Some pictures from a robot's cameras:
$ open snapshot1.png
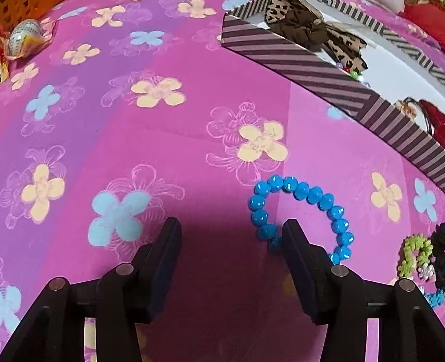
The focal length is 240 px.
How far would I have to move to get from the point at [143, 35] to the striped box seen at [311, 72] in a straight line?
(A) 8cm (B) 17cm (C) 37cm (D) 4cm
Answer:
B
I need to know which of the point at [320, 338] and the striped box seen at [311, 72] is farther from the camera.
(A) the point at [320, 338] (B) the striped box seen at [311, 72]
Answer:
B
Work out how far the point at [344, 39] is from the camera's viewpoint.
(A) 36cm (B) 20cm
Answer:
B
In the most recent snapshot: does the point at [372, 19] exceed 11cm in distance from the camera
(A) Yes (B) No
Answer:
A
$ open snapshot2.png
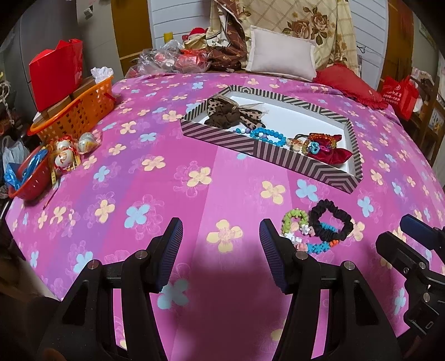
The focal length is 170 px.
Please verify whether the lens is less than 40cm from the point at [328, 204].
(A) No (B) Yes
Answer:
B
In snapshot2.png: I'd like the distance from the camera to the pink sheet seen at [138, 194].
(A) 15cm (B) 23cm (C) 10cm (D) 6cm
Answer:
B
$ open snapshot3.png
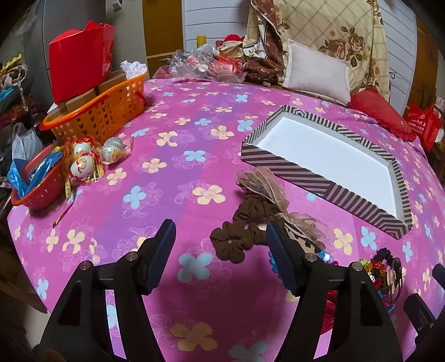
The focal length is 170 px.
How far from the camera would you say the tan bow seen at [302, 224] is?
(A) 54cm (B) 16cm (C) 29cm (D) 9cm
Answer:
B
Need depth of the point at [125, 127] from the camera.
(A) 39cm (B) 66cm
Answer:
A
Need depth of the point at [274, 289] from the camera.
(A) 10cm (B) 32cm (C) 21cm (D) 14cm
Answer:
D
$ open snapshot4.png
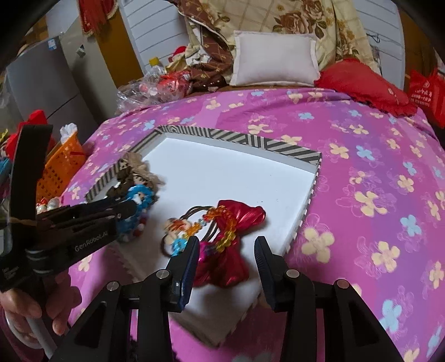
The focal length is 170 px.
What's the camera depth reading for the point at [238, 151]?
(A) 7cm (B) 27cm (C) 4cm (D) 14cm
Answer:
B
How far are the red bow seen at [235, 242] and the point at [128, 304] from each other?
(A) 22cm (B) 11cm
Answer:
B
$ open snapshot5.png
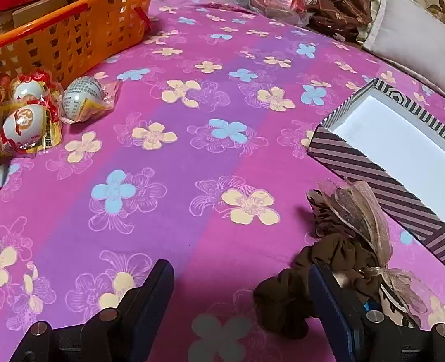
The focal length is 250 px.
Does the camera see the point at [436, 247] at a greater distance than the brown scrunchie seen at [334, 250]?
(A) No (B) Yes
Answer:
B
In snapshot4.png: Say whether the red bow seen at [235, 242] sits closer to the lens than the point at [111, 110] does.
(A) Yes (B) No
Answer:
A
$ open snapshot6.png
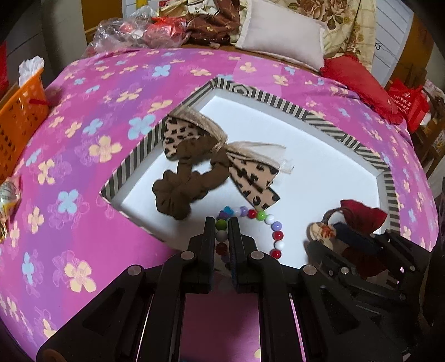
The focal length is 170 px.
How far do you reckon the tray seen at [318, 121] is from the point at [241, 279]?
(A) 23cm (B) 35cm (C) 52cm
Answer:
A
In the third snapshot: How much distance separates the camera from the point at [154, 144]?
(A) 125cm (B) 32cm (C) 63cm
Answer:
B
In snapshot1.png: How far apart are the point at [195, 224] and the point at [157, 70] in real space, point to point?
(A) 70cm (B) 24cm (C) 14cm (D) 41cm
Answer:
C
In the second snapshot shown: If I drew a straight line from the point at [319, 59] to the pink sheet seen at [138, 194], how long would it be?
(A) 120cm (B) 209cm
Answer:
A
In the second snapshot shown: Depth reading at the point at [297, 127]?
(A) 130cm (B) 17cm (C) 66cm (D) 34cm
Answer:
D
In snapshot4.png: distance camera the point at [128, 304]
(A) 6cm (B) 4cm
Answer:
A
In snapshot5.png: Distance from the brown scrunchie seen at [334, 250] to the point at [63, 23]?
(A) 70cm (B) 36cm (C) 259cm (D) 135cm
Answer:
B
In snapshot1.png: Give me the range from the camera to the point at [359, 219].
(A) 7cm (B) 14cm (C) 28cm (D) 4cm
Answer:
B
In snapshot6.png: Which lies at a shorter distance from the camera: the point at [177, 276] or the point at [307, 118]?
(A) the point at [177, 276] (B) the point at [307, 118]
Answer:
A
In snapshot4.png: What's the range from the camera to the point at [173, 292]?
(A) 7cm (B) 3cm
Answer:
A
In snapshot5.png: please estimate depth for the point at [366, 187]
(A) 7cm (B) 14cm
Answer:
B
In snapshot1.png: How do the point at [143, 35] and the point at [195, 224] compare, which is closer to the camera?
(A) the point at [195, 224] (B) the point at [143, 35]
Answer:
A
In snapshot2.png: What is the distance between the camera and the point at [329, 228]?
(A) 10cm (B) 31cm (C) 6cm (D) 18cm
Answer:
D
